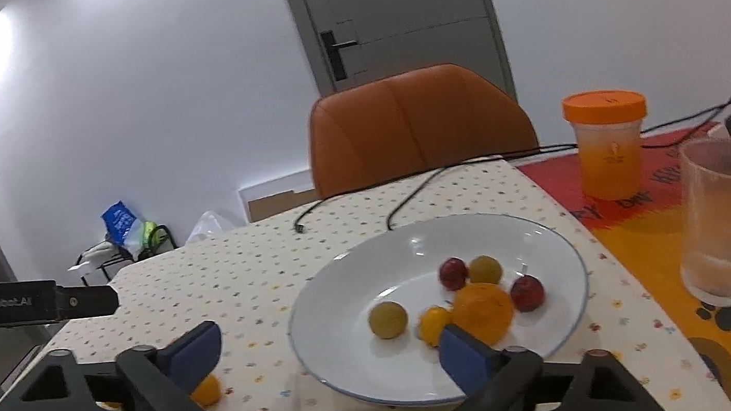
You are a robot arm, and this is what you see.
<question>Would it be a mistake to describe the small yellow fruit at (387, 319) as being to the right of the stemmed red fruit at (528, 291) in this photo?</question>
<answer>Yes</answer>
<question>Suppose a robot must pull the small orange at (482, 307), not push it, so it lines up with the image centre. Which side of the small orange at (482, 307) should the gripper hold, right or left?</question>
<answer>Left</answer>
